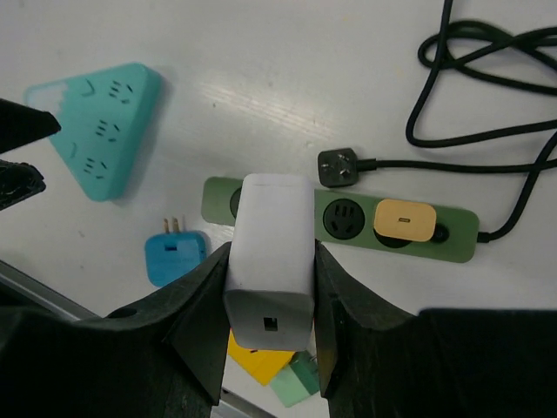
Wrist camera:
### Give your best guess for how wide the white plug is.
A grasp on the white plug requires a jaw opening of about 2.9 cm.

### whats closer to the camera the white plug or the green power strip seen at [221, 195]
In the depth comparison of the white plug and the green power strip seen at [221, 195], the closer one is the white plug.

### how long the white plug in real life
From one end to the other, the white plug is roughly 7.1 cm.

